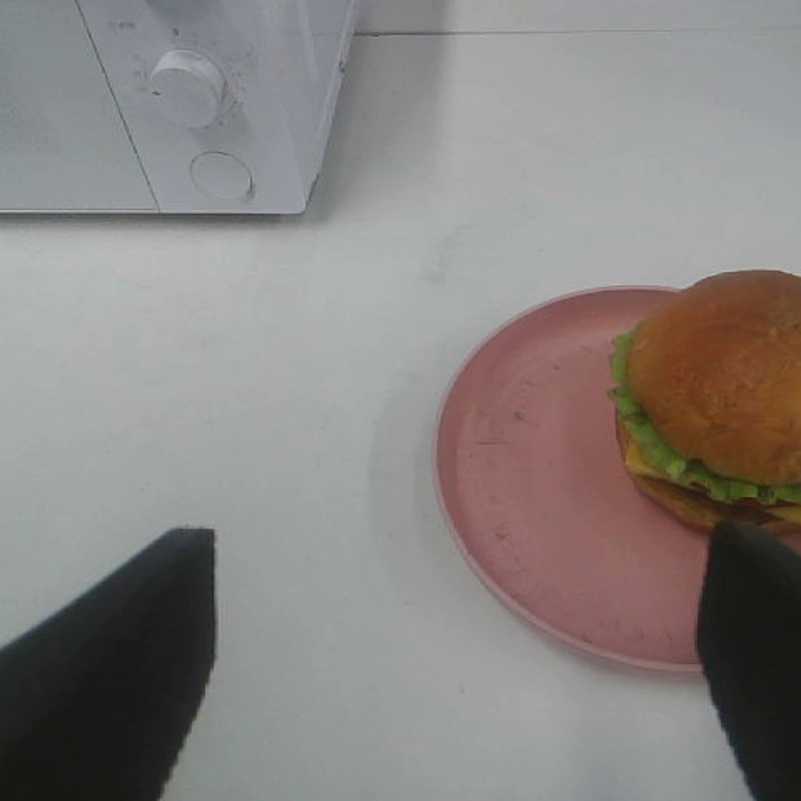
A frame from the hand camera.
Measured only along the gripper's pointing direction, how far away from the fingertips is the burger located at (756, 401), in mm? Approximately 193 mm.
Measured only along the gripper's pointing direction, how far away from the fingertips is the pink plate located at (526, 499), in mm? Approximately 246 mm.
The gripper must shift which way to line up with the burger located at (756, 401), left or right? Right!
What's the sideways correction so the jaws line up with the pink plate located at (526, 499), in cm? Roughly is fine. For the pink plate located at (526, 499): 4 cm to the right.
